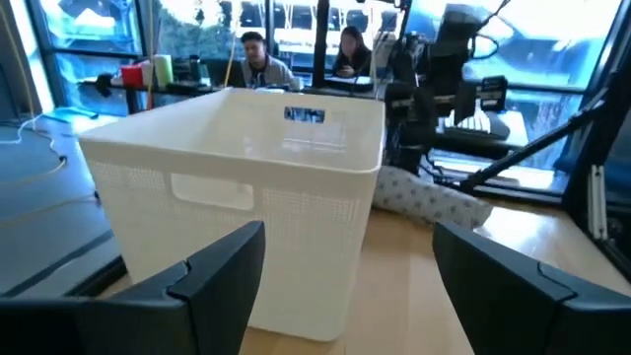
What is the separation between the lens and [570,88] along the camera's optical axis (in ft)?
9.263

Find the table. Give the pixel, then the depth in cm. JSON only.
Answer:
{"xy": [402, 281], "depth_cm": 47.3}

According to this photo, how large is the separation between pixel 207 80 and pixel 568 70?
307.8 centimetres

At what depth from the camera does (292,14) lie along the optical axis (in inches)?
123.59

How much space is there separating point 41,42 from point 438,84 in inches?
184.27

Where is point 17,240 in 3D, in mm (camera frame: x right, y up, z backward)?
(-1767, -346, -1855)

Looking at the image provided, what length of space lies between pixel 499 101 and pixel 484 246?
1.660 feet

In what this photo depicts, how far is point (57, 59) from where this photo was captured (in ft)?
12.086

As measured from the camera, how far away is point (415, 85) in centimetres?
54.7

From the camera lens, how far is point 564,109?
2.884 m

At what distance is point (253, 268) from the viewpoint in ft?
0.288

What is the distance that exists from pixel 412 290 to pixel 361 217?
0.769 ft

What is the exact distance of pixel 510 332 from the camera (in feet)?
0.232

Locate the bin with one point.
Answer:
[238,148]

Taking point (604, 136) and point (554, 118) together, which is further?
point (554, 118)

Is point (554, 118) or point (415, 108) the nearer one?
point (415, 108)

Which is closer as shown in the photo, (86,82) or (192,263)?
(192,263)

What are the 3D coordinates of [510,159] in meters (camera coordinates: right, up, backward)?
(0.435, 0.050, -0.720)

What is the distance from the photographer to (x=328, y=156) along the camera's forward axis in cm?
63.3
